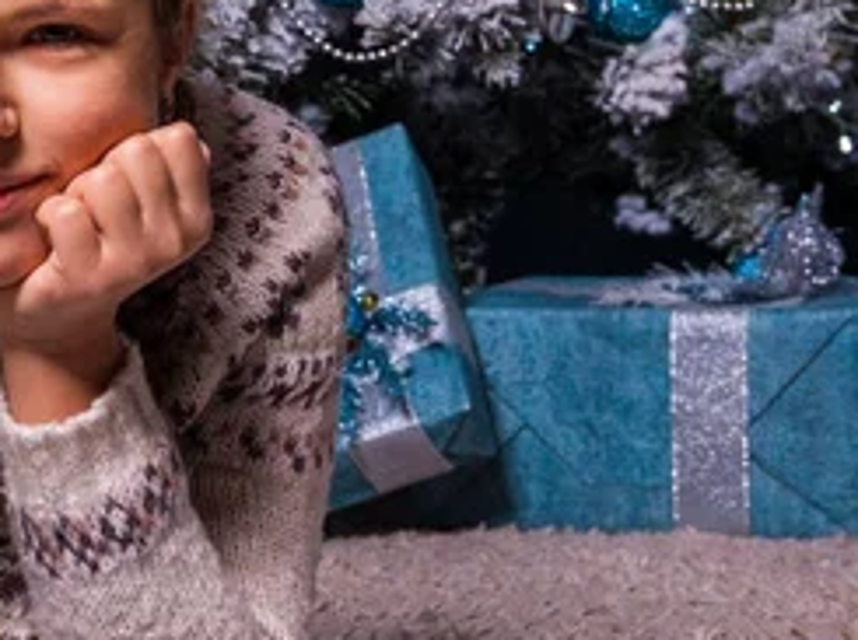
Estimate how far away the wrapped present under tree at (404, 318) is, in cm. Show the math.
Edges: (402, 128), (402, 493)
Real size ≈ 27.1 cm
Size in pixels = 493 − 128 = 365 px
Focal length ≈ 2810 px
Depth = focal length × real size ÷ size in pixels = 2810 × 27.1 ÷ 365 = 208.6 cm
